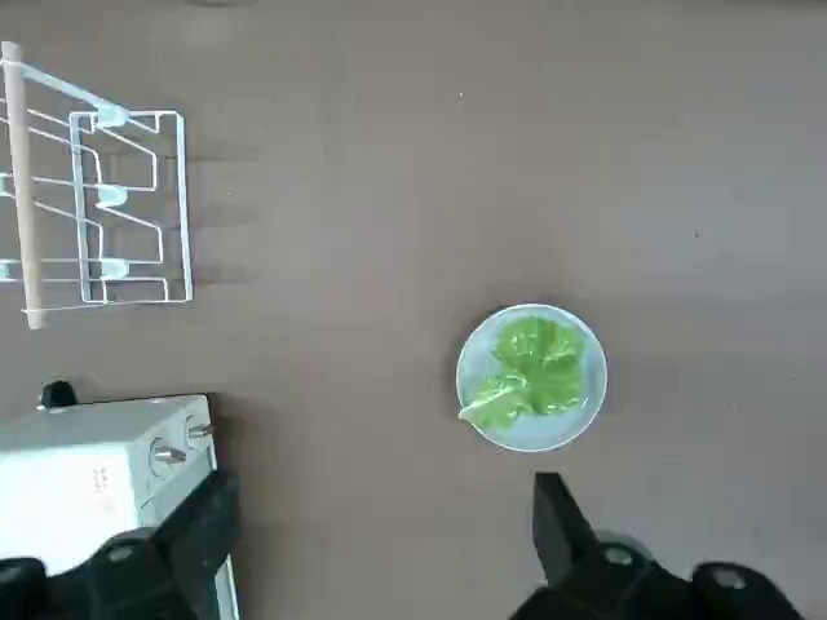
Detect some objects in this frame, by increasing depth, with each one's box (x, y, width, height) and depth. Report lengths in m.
1. white toaster oven: [0, 395, 239, 225]; 0.438 m
2. white wire dish rack: [0, 41, 193, 288]; 0.615 m
3. green lettuce leaf: [460, 318, 124, 111]; 0.615 m
4. white plate: [456, 304, 151, 148]; 0.623 m

